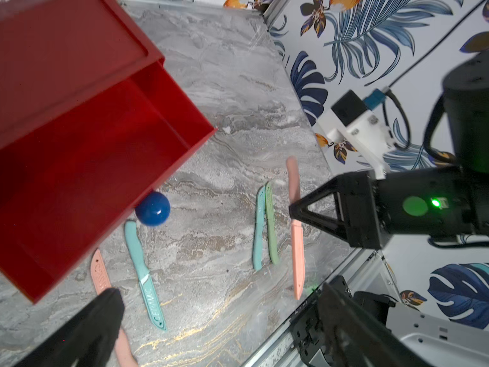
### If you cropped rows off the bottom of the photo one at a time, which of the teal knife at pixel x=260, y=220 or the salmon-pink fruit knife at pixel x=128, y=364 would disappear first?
The salmon-pink fruit knife

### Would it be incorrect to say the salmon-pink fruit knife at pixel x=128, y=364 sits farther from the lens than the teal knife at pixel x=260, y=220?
Yes

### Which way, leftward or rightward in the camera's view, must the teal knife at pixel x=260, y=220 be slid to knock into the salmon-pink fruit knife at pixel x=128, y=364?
Leftward

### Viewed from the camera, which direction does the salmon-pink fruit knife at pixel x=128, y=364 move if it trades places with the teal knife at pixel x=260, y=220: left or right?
Right

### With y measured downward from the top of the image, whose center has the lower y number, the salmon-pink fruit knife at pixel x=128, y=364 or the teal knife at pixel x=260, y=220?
The teal knife

